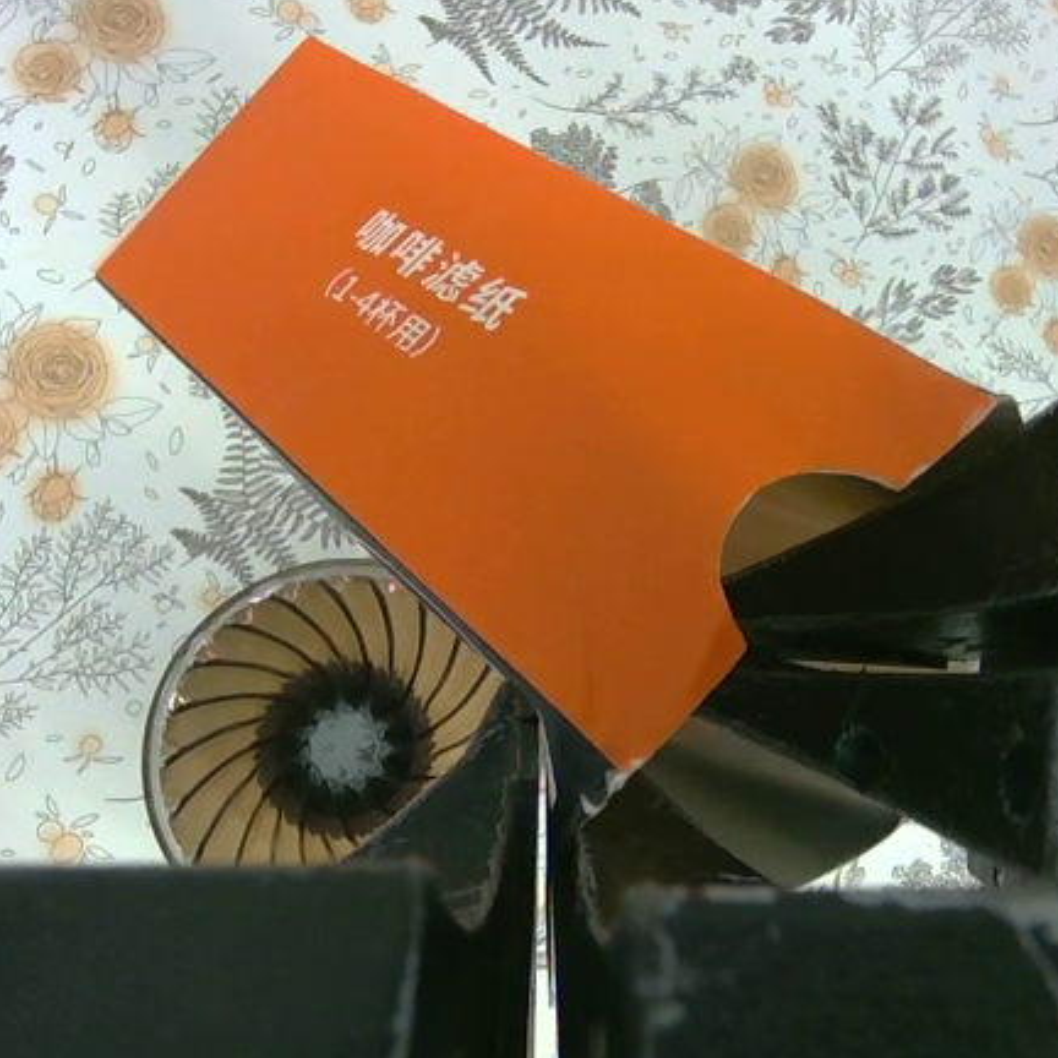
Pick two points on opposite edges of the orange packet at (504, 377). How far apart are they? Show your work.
Physical span ≈ 5.3 cm
Opposite edges: (365, 530), (652, 218)
Span in pixels = sqrt((652 - 365)^2 + (530 - 218)^2) = 424 px
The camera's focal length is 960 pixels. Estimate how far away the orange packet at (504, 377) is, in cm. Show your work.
Distance from the camera = focal length * physical span / span in pixels = 960 * 5.3 / 424 = 12.0 cm
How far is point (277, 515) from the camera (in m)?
0.430
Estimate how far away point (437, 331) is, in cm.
12.1
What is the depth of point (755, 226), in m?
0.512
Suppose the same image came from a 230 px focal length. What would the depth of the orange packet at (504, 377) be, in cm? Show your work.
Distance from the camera = focal length * physical span / span in pixels = 230 * 5.3 / 424 = 2.9 cm
